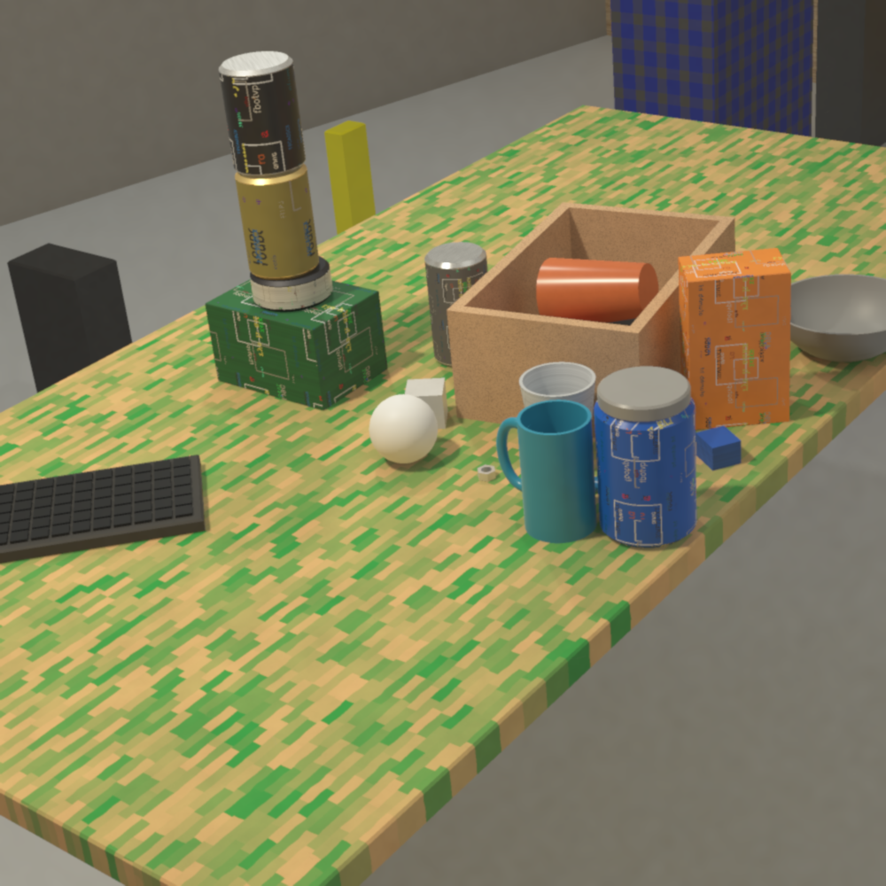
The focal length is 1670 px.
distance camera the can at <278, 224>
[1] 0.67 meters
[2] 0.42 meters
[3] 1.06 meters
[4] 1.70 meters
=> [4]
Tell me the distance between the ball at <403, 429> and the cup at <594, 289>.
[1] 0.50 meters
[2] 0.25 meters
=> [2]
Along the viewing direction, how far away is the ball at <403, 429>?
[1] 1.59 meters
[2] 2.57 meters
[3] 4.16 meters
[4] 0.98 meters
=> [1]
